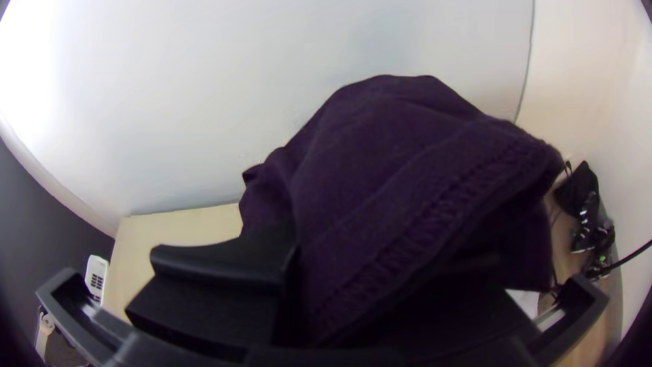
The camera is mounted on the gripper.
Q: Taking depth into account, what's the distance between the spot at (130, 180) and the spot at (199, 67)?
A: 529mm
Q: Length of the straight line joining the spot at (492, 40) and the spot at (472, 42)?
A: 51mm
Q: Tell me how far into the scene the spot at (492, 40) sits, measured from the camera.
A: 305mm
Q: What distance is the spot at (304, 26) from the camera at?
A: 295mm
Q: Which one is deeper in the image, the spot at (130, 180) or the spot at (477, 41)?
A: the spot at (130, 180)
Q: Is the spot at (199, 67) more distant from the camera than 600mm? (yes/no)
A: no
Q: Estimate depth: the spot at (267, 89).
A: 373mm
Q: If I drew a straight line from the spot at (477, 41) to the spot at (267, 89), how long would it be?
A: 380mm
